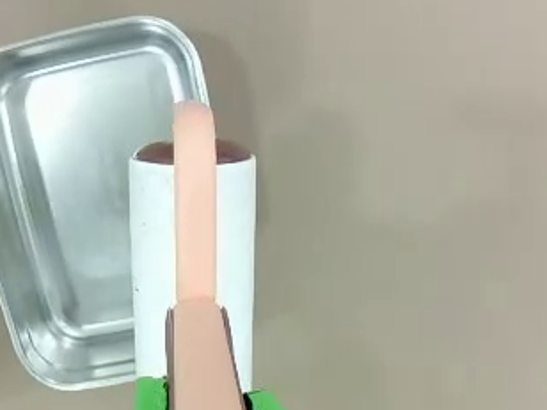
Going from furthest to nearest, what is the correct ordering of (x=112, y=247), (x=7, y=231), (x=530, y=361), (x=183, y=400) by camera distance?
(x=530, y=361), (x=112, y=247), (x=7, y=231), (x=183, y=400)

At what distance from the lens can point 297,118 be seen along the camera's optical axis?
1.235 feet

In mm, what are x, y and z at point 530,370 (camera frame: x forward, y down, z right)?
(433, 116, 188)

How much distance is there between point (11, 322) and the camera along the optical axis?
319 mm

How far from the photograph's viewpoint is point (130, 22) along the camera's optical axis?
0.299 meters

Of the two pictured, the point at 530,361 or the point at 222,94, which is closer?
the point at 222,94

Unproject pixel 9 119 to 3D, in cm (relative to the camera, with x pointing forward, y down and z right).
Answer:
(34.8, -5.1, -15.0)

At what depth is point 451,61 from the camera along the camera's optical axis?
38.3 cm

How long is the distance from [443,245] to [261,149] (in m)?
0.132

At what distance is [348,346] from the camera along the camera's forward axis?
0.409 meters

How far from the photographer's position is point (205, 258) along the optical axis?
0.565 ft

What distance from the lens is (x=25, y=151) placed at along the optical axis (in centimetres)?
35.5

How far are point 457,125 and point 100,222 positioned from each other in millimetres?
225

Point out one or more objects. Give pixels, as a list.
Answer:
- roll (153, 252)

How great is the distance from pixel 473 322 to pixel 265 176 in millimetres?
173

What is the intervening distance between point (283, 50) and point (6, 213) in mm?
184

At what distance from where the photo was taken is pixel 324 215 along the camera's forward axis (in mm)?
390

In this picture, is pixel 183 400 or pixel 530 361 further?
pixel 530 361
